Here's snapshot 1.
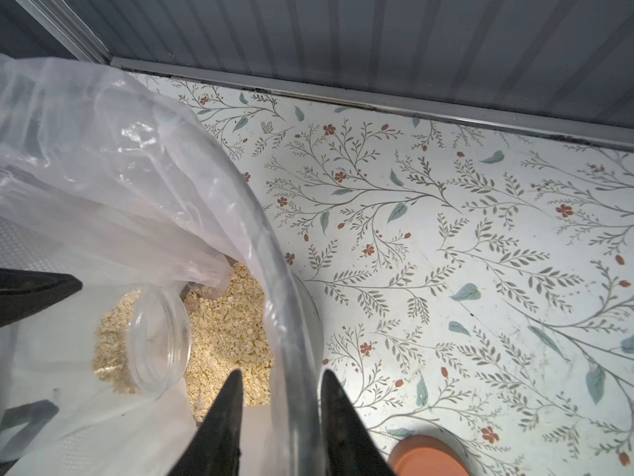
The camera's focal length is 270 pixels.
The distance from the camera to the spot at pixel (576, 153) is 36.1 cm.
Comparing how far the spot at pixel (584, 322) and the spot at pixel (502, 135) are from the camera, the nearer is the spot at pixel (584, 322).
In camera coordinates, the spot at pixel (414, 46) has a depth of 34.2 cm.
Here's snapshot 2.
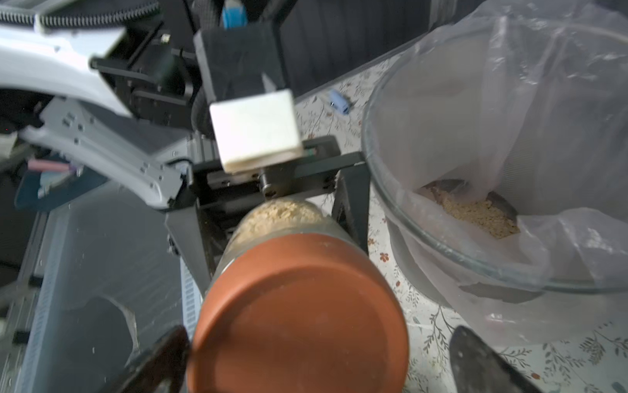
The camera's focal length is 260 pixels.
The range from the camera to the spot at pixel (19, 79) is 24.5 cm.
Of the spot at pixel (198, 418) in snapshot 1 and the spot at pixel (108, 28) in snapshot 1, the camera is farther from the spot at pixel (108, 28) in snapshot 1.
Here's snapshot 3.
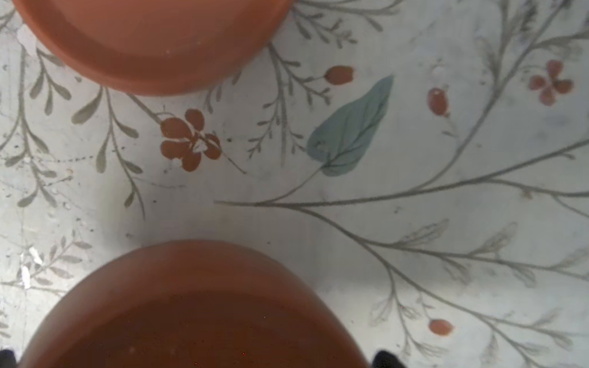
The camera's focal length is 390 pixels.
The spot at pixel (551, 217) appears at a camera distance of 14.8 cm.
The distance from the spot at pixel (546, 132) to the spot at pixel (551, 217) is 2.6 cm.
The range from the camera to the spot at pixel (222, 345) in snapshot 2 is 8.6 cm.
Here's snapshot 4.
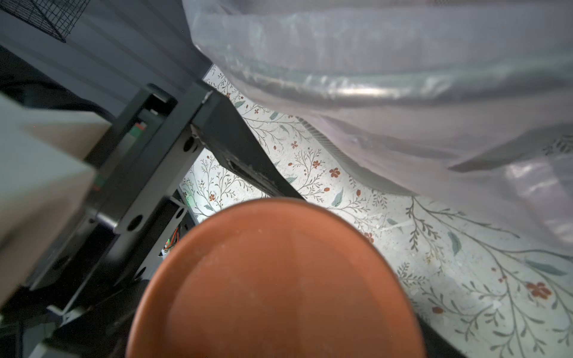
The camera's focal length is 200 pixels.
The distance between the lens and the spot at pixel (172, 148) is 8.7 cm.
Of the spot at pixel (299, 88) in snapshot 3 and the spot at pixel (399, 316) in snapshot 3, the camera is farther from the spot at pixel (399, 316) in snapshot 3.
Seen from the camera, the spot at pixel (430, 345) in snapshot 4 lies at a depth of 6.0 cm.
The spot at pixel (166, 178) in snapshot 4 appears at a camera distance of 9.7 cm.
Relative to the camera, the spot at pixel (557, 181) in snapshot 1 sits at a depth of 35.7 cm.
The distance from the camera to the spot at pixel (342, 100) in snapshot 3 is 12.4 cm.
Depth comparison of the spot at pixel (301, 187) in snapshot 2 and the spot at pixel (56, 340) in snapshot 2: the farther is the spot at pixel (56, 340) in snapshot 2.
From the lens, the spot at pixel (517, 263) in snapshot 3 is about 15.0 cm away.
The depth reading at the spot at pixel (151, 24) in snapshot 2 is 21.8 cm.
